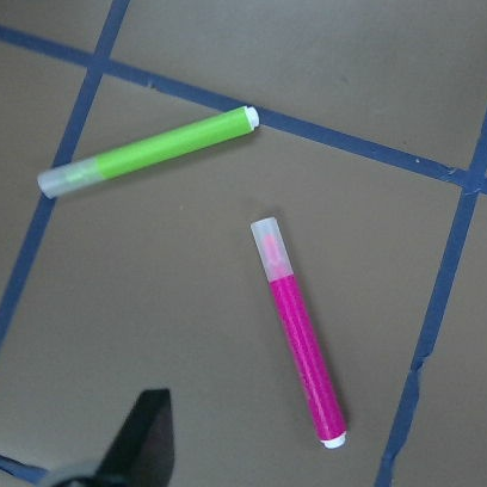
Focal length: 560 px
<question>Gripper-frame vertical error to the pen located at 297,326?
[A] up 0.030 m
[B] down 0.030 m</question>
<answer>[B] down 0.030 m</answer>
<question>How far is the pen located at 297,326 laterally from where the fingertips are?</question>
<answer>left 0.011 m</answer>
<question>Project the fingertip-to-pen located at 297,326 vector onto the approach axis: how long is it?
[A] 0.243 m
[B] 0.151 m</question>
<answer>[B] 0.151 m</answer>
